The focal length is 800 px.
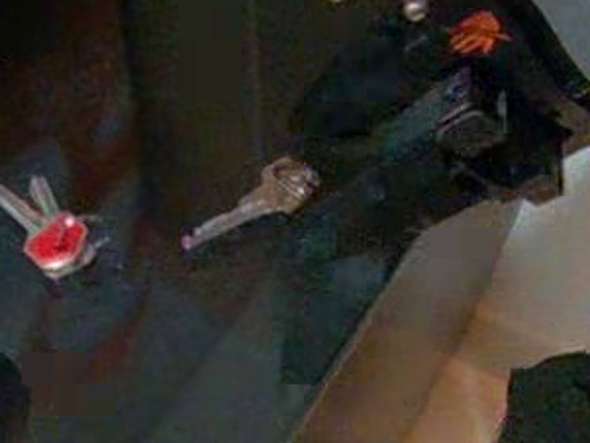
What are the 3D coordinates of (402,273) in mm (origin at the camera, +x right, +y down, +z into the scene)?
(33, 17, 256)

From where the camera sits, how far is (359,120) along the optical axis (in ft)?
0.73

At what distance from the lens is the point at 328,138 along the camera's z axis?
23.8 centimetres

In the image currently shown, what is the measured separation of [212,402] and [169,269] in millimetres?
49

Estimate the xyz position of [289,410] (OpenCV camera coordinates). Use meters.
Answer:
(-0.002, 0.054, 0.223)

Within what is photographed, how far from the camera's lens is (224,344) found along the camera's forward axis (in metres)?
0.24

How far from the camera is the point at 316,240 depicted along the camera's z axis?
25.3 centimetres

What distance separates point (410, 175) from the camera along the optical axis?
21.3cm

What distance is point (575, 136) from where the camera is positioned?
195 mm

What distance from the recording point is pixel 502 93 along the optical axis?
190 millimetres

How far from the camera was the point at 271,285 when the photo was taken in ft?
0.81

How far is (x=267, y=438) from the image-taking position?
21.8cm

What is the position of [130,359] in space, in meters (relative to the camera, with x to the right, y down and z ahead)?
(-0.050, 0.042, 0.234)
